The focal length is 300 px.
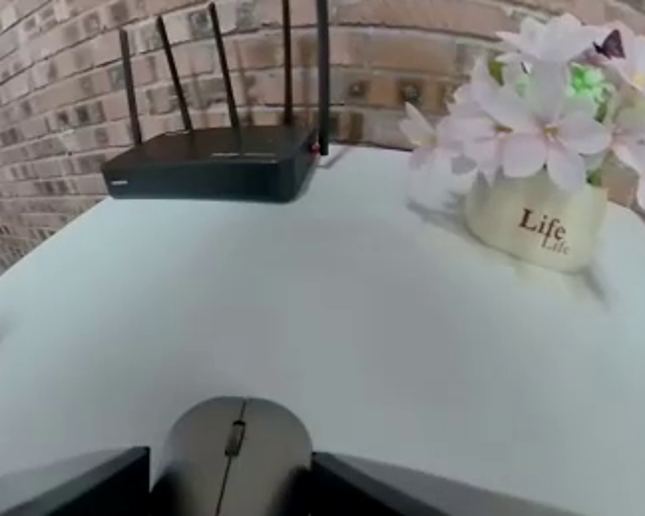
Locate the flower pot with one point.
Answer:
(544, 214)

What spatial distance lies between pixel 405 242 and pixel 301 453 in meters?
0.204

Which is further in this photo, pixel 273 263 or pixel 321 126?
pixel 321 126

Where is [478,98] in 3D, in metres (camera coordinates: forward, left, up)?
(0.209, -0.116, 0.114)

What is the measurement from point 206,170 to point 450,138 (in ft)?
0.741

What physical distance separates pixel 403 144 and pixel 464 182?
0.458 feet

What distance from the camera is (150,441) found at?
0.107 m

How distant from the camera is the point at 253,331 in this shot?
0.563 ft

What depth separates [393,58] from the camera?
1.407ft

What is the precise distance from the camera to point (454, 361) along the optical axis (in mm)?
167

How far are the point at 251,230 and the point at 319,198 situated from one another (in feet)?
0.308

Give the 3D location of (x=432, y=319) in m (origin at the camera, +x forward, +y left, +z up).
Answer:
(0.193, -0.071, -0.037)

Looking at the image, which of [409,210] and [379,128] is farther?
[379,128]

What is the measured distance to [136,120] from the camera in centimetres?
38.2

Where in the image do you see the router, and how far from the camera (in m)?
(210, 170), 0.296 m

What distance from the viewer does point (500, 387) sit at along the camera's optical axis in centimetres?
15.5

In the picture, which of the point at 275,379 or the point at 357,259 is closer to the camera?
the point at 275,379

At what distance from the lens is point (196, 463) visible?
0.081 metres

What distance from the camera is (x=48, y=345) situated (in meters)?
0.139
